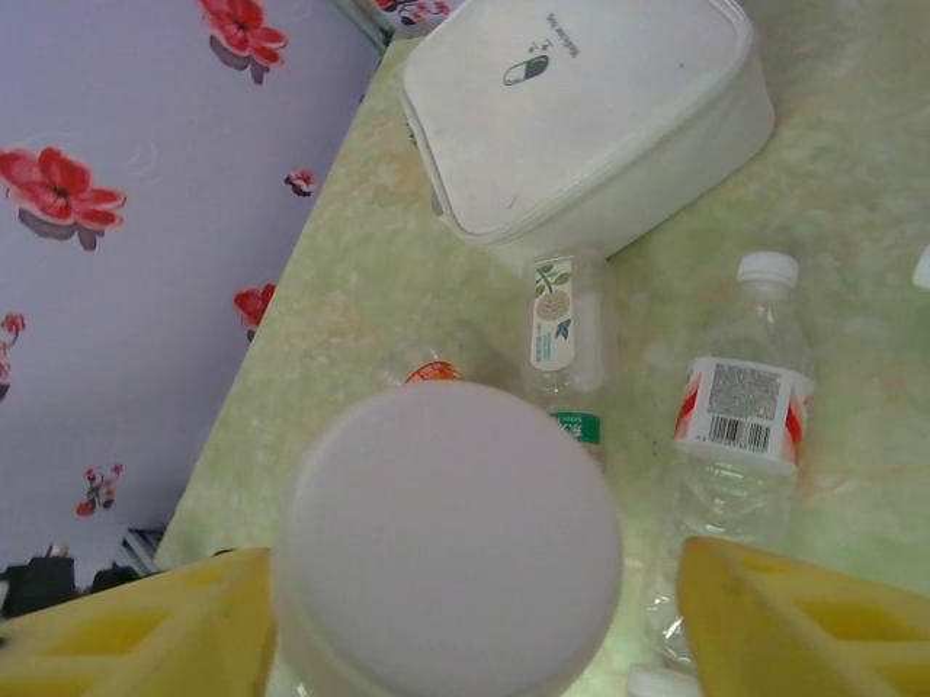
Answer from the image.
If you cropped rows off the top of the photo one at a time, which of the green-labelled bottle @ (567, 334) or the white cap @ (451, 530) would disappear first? The green-labelled bottle.
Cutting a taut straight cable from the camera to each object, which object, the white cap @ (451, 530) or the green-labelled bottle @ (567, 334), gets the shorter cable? The white cap.
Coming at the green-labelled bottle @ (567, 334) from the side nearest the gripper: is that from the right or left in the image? Left.
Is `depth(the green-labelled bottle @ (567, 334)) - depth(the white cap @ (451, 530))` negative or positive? Positive.
